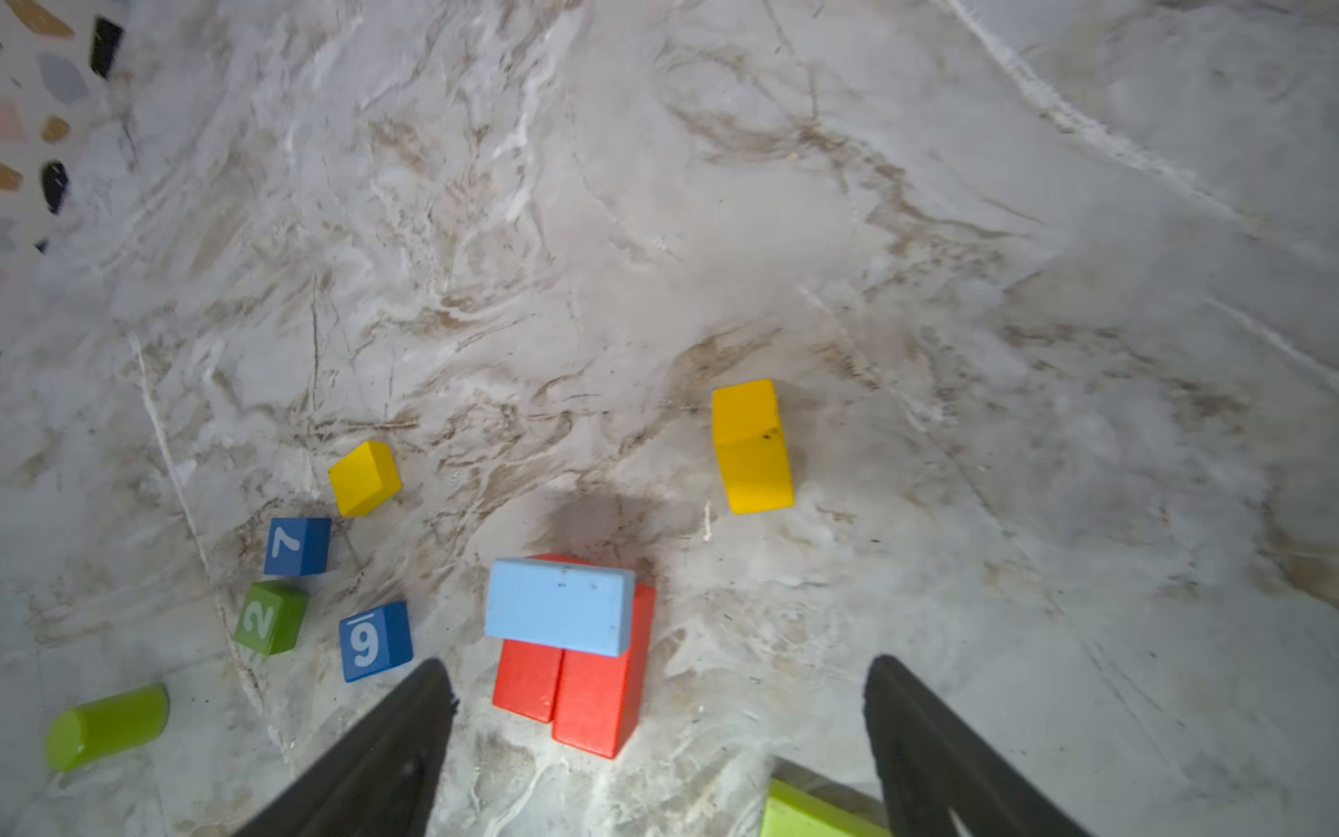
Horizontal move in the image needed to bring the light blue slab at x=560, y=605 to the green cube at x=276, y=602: left.
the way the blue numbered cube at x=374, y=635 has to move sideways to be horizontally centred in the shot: right.
